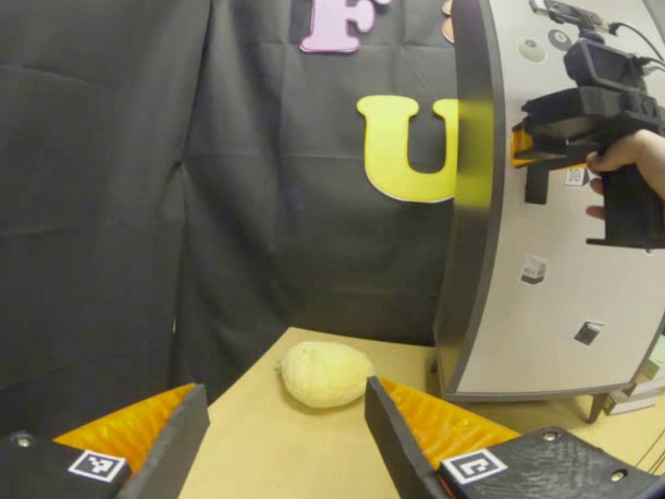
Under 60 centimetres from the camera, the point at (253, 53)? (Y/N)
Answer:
N
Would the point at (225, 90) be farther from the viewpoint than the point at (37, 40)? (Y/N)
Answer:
Y
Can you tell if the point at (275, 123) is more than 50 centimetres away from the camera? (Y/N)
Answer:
Y
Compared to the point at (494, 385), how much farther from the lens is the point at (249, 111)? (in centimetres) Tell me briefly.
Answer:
Something like 58.3 centimetres.
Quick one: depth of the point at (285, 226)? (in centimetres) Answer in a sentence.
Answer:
The camera is 105.3 centimetres from the point at (285, 226).
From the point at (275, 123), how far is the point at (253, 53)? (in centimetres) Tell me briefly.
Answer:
Looks like 32.1 centimetres.
